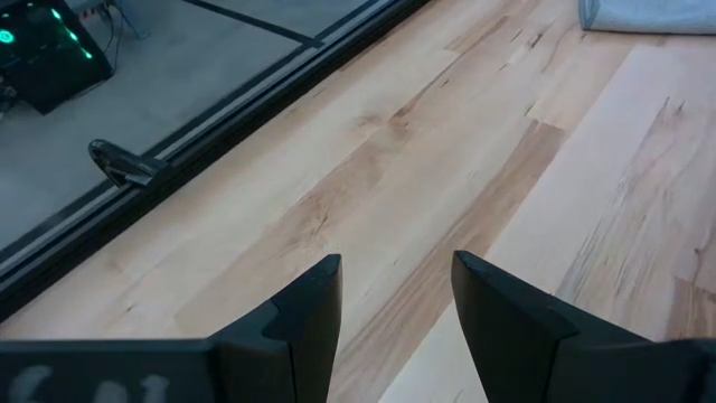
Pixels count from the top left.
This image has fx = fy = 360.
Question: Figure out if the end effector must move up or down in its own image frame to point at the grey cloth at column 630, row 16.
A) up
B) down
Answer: A

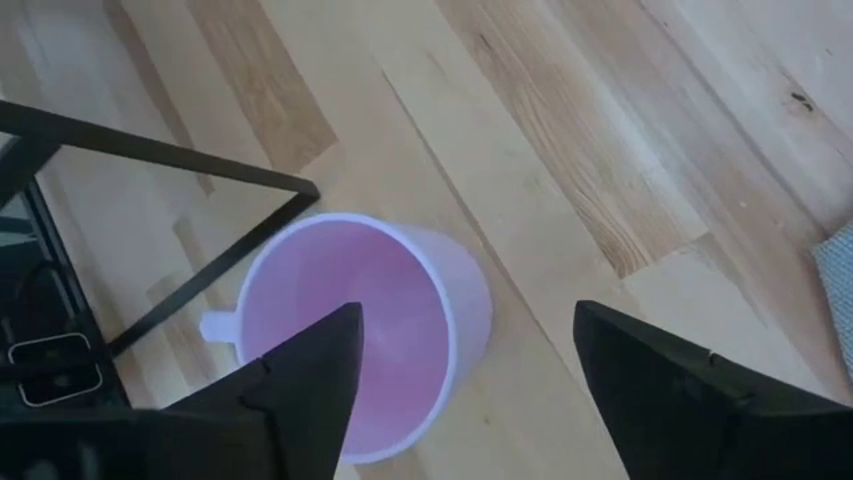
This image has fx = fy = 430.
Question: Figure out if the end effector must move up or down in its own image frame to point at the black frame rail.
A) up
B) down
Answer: A

